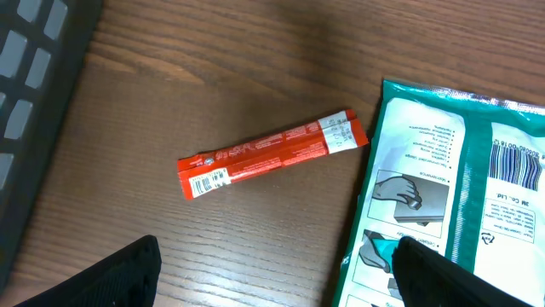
[request] How far to the left or right of where the gripper is pointing is the grey lattice basket at (25, 59) in centimetres? Reply in plain English.
[reply] The left/right displacement of the grey lattice basket at (25, 59) relative to the tool tip is 15.7 centimeters to the left.
[request] What is the remaining forward travel for the fingers to reach the slim red stick at (272, 153) in centimetres? Reply in plain English.
[reply] Only counting the approach direction, the slim red stick at (272, 153) is forward of the fingertip plane by 13.5 centimeters.
[request] If the end effector travels 3.9 centimeters straight along where it's pointed, does it stop short of the green-and-white flat pack at (450, 196)? Return a boolean.
[reply] true
